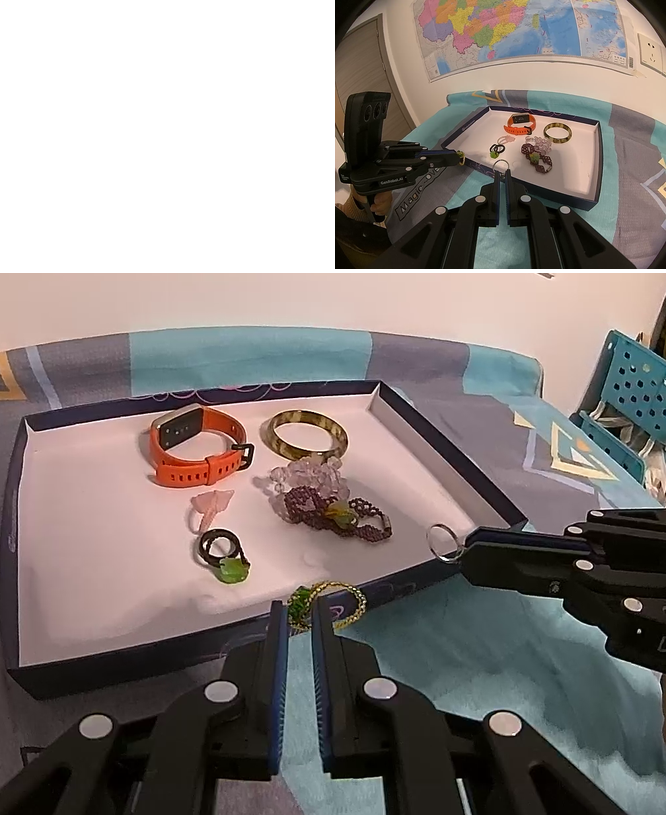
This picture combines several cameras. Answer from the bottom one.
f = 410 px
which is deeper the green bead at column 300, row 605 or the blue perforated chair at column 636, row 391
The blue perforated chair is the more distant one.
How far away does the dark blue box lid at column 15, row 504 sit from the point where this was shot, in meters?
Estimated at 0.171 m.
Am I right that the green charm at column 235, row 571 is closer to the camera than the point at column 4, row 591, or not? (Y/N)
N
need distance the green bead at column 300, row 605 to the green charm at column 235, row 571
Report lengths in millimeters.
roughly 77 mm
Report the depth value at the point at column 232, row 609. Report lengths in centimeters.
19.3 cm or so.
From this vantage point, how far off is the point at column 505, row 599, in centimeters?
About 24.3 cm.
